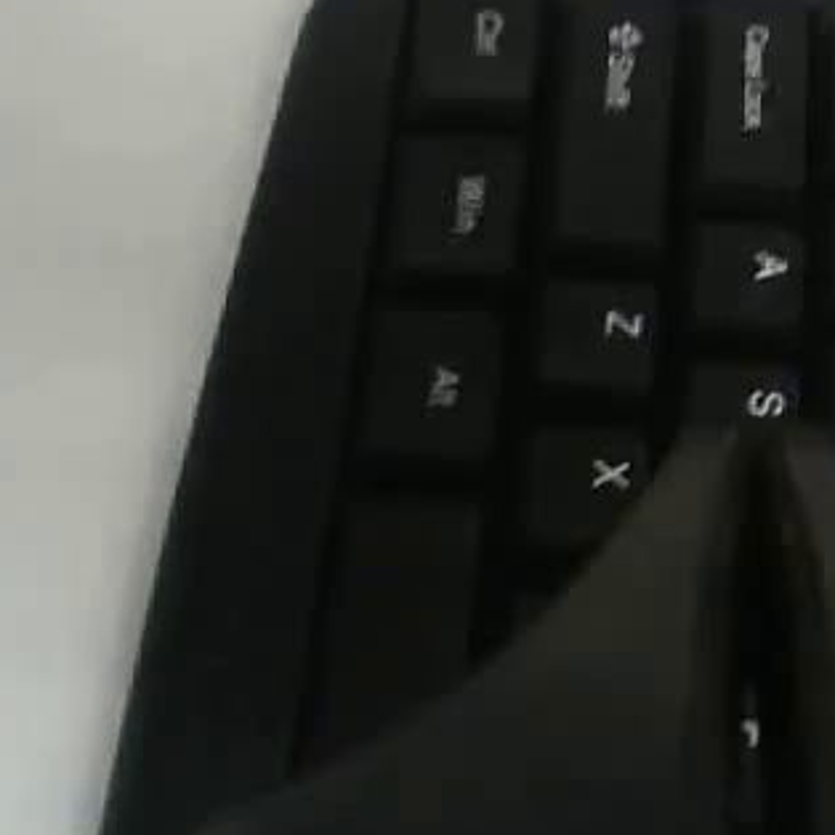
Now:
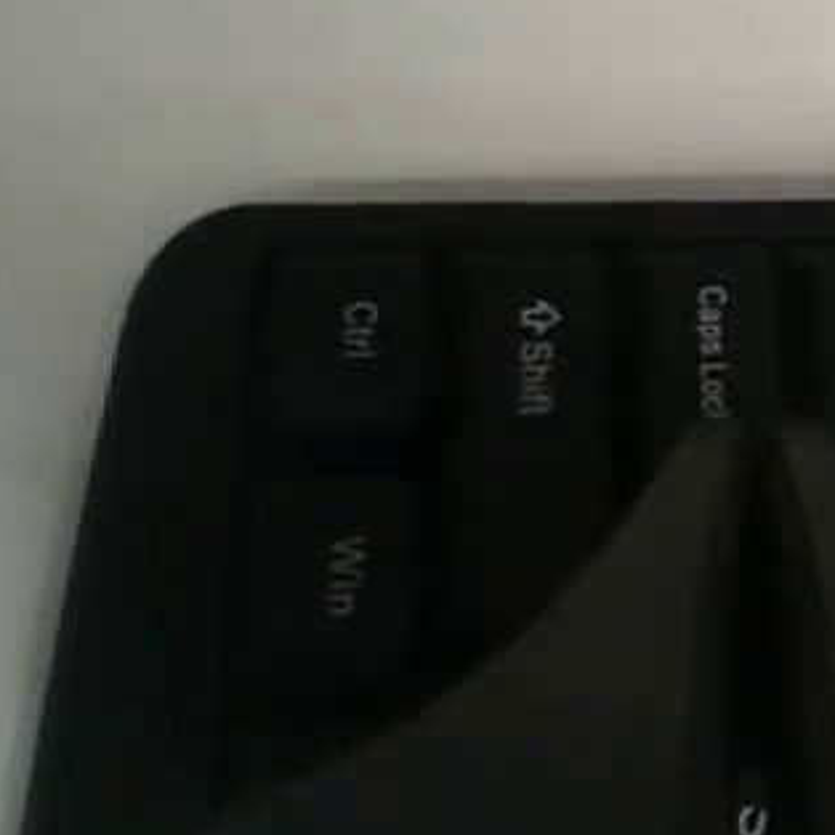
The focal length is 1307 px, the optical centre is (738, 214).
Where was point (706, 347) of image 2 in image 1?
[750, 70]
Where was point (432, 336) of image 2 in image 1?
[542, 44]
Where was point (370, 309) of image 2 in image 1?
[497, 20]
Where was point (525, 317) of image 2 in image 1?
[614, 35]
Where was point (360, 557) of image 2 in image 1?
[480, 190]
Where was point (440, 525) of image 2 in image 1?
[540, 176]
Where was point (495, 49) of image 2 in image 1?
out of view
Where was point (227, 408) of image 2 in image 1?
[384, 82]
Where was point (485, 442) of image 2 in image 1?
[578, 121]
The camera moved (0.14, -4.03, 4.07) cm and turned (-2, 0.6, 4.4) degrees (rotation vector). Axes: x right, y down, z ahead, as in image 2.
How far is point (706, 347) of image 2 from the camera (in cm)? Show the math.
Match in image 1: (750, 70)
Lens distortion: small
Without the rotation = (750, 70) rotated by (2, -0.6, -4.4) degrees = (723, 24)
Disparity in y = 24 − 347 = -323 px
Pixels from centre = 24 − 214 = -190 px
Depth = (focal length × move down − pixels from centre × move ahead) / disparity = (1307 × (-4.03) − (-190) × 4.07) / (-323) = (-5267.21 − (-773.3)) / (-323) = -4493.91 / (-323) = 13.9 cm
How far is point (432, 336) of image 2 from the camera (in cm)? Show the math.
Match in image 1: (542, 44)
Lens distortion: small
Without the rotation = (542, 44) rotated by (2, -0.6, -4.4) degrees = (513, 13)
Disparity in y = 13 − 336 = -323 px
Pixels from centre = 13 − 214 = -201 px
Depth = (focal length × move down − pixels from centre × move ahead) / disparity = (1307 × (-4.03) − (-201) × 4.07) / (-323) = (-5267.21 − (-818.07)) / (-323) = -4449.14 / (-323) = 13.8 cm
